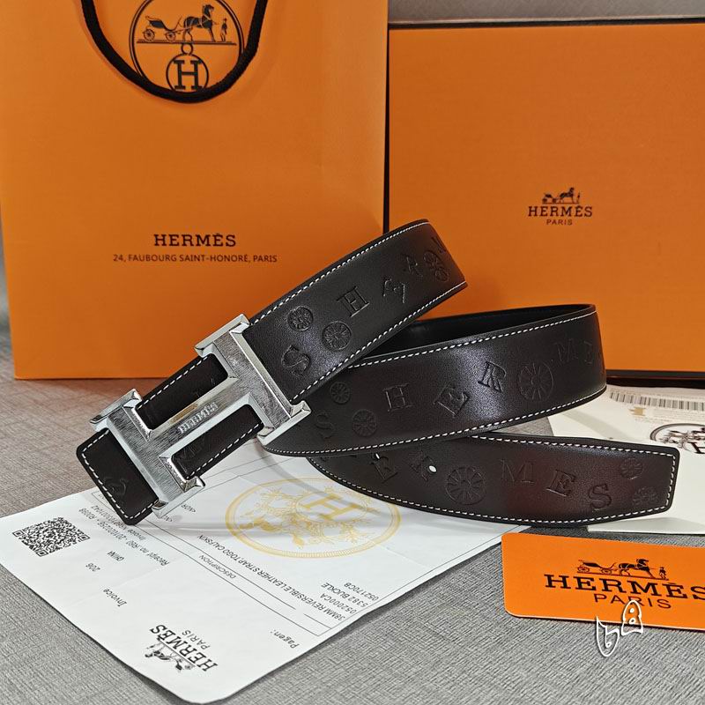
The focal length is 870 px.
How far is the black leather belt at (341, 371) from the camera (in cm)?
39.4
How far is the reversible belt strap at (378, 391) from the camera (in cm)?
39.4
